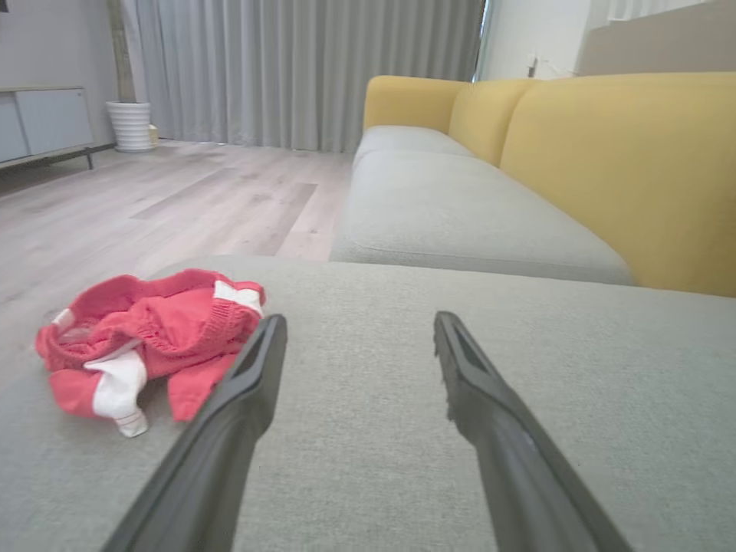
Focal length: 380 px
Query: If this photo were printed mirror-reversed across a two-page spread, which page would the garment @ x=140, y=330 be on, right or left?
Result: right
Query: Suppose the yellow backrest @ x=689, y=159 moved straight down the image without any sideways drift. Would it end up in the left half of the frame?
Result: no
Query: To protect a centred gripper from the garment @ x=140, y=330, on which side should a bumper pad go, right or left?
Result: left
